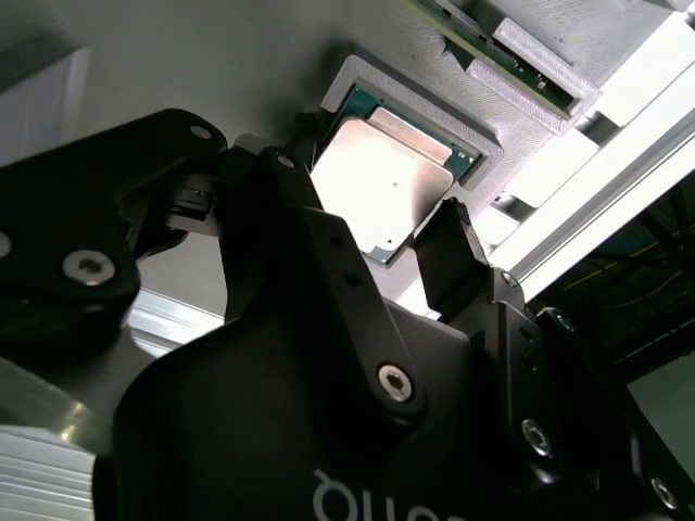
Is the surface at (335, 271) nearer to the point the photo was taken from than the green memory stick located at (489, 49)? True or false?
True.
